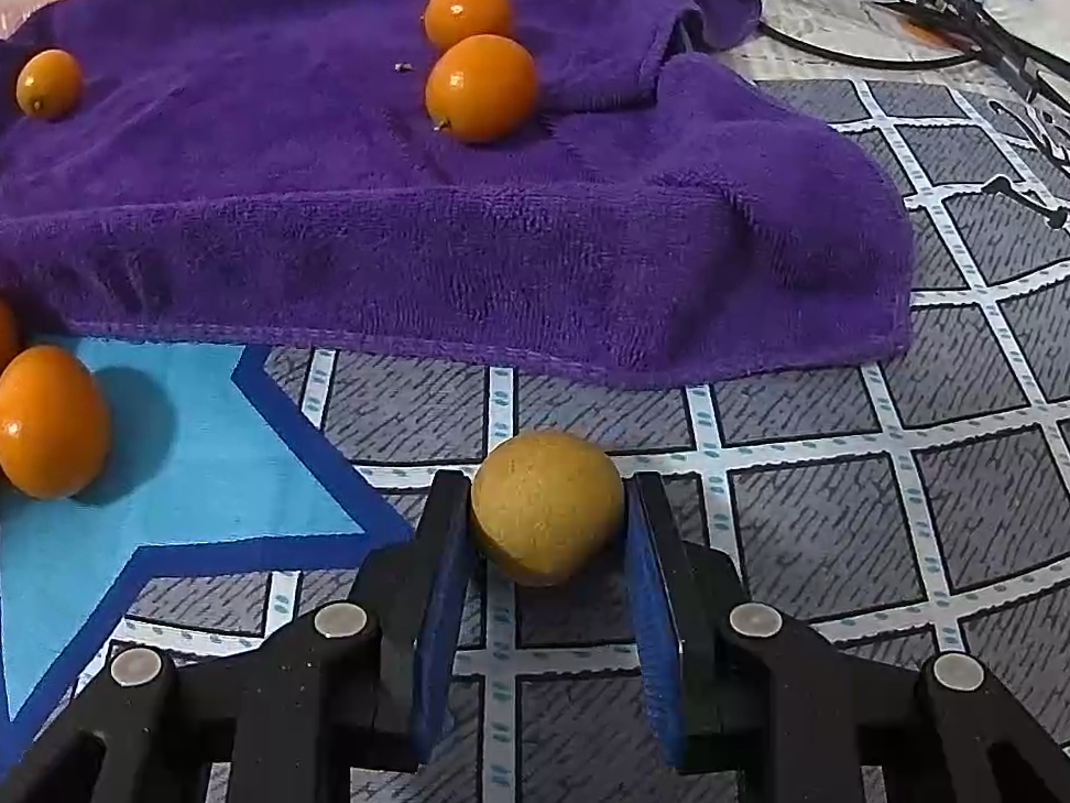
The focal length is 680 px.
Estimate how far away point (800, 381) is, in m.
0.143
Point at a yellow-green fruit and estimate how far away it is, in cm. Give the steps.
Position in the image: (548, 496)
Edge pixels: (487, 556), (600, 449)
Apparent size = sqrt((600 - 487)^2 + (556 - 449)^2) = 156 px
True size ≈ 2.6 cm
Depth = focal length * true size / apparent size = 680 * 2.6 / 156 = 11.3 cm
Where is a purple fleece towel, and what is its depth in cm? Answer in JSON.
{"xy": [249, 173], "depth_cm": 19.6}
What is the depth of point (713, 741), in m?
0.063
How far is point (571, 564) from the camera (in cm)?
10.6
